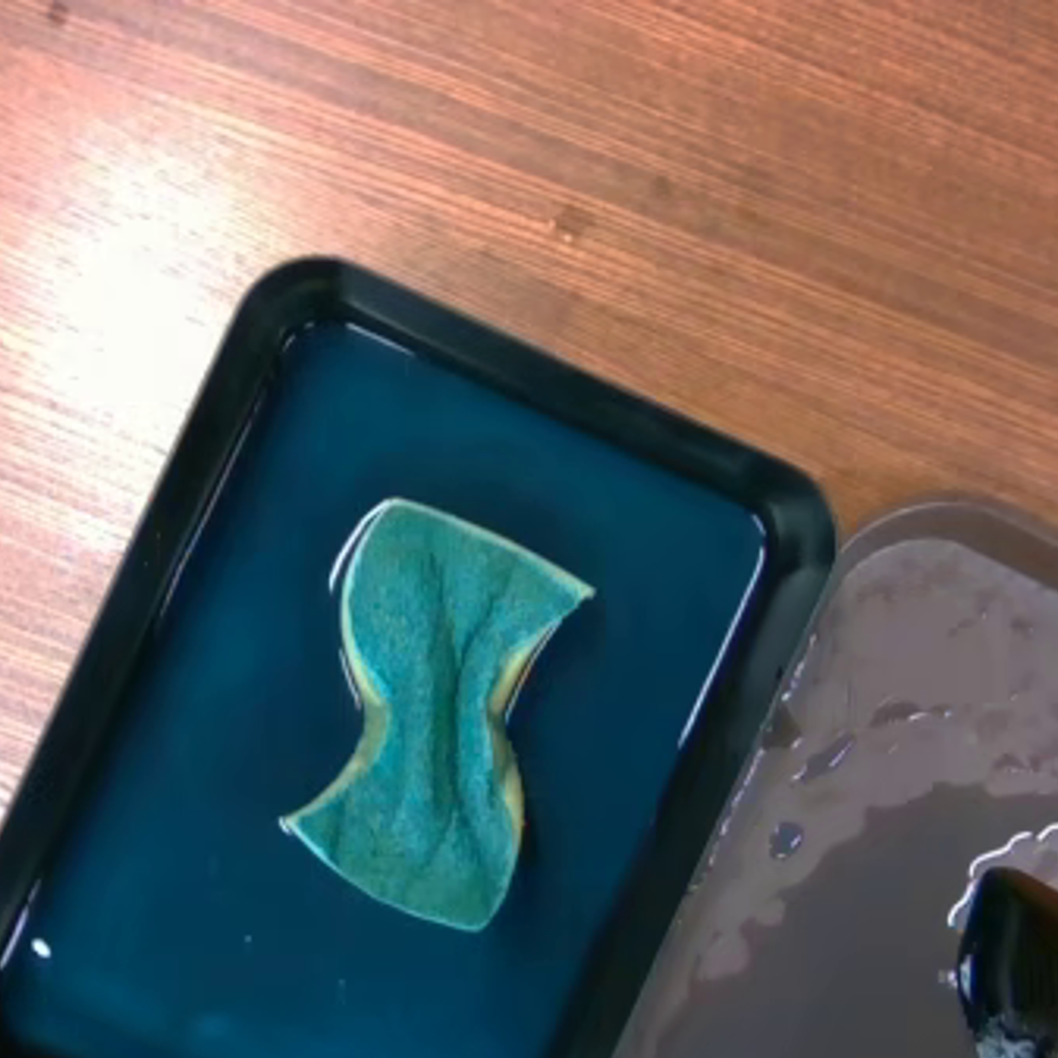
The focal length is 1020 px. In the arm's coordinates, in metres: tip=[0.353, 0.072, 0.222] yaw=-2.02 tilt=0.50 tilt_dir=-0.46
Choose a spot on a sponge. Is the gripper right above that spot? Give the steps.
Sponge: at (437, 717)
Going straight down, the gripper lands at: (449, 712)
Offset right in the image ~ -0.003 m
Offset up in the image ~ -0.001 m
Image right, in the arm's axes = (cos(yaw), sin(yaw)) = (cos(-2.02), sin(-2.02)) = (-0.434, -0.901)
Image up, in the arm's axes = (-sin(yaw), cos(yaw)) = (0.901, -0.434)
Move = offset right * image right + offset up * image up = -0.003 * (-0.434, -0.901) + (-0.001) * (0.901, -0.434) = (0.000, 0.003) m
Goal = tip + move = (0.353, 0.072) + (0.000, 0.003) = (0.353, 0.075) m
Length of the move = sqrt(0.000**2 + 0.003**2) = 0.003 m
Lined up (within 0.02 m)? 0.003 < 0.02, so yes
